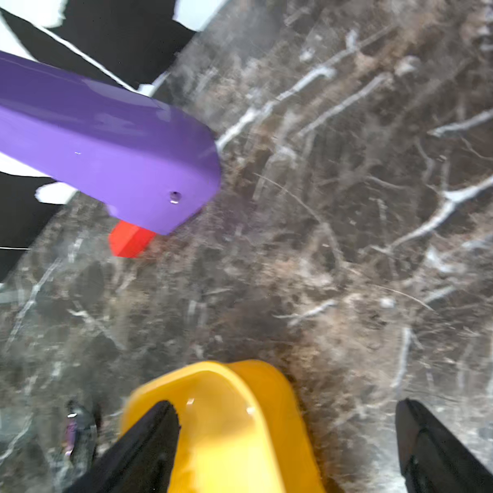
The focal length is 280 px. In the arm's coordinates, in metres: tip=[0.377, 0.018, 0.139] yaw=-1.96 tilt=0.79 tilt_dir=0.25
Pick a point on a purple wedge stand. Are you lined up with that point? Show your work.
Purple wedge stand: at (111, 141)
Spot straight below the gripper: (375, 350)
Error right in the picture: about -0.170 m
Error up in the picture: about 0.149 m
Picture right, in the arm's axes = (cos(yaw), sin(yaw)) = (cos(-1.96), sin(-1.96)) = (-0.379, -0.925)
Picture up, in the arm's axes = (-sin(yaw), cos(yaw)) = (0.925, -0.379)
Move = error right * picture right + error up * picture up = -0.170 * (-0.379, -0.925) + 0.149 * (0.925, -0.379) = (0.202, 0.101) m
New position = tip + move = (0.377, 0.018) + (0.202, 0.101) = (0.579, 0.119) m
Length of the move = sqrt(0.202^2 + 0.101^2) = 0.226 m
Lined up (within 0.02 m)? 0.226 >= 0.02, so no
